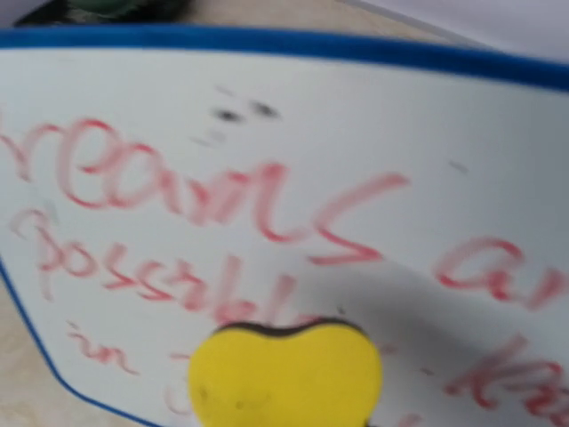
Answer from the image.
> I need the actual distance from the point at (351, 71) to the yellow sponge at (284, 374), not the on-screen one.
[A] 101 mm [B] 38 mm [C] 62 mm
C
> I need the actual distance from the point at (428, 190) to the point at (209, 302), not the on-screen one.
[A] 28 mm [B] 49 mm [C] 87 mm
C
> Next, the distance between the point at (368, 22) and the point at (225, 242).
[A] 782 mm [B] 373 mm
B
> Work out how far the yellow sponge at (284, 374) is from the camera's viewpoint.
[A] 79 mm [B] 42 mm [C] 280 mm [D] 149 mm
A
> How far is the point at (209, 302) from me, looking through this camera?
[A] 154 mm [B] 701 mm [C] 329 mm
A
